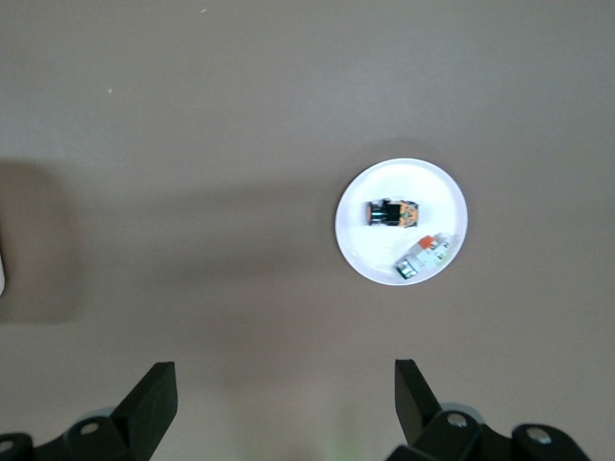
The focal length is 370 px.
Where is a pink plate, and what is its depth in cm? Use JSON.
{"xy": [370, 248], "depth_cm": 55.0}
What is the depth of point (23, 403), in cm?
63.1
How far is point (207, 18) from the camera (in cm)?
48.2
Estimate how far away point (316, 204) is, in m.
0.540
